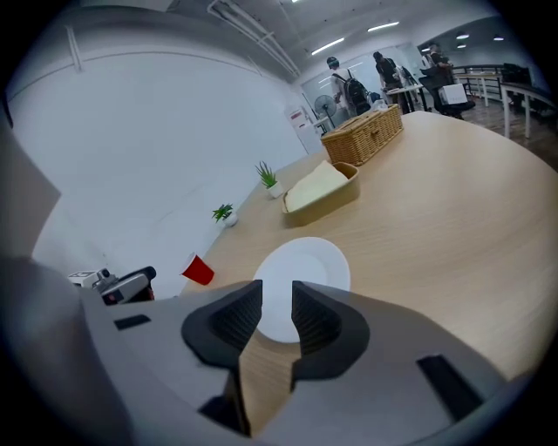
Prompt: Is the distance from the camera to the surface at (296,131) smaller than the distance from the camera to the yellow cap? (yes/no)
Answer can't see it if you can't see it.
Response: can't see it

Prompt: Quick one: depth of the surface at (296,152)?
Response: 1824 mm

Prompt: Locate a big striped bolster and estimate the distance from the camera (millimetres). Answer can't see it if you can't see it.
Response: can't see it

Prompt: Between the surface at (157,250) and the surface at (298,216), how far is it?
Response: 522 mm

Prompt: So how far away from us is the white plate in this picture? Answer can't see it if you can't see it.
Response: 203 mm

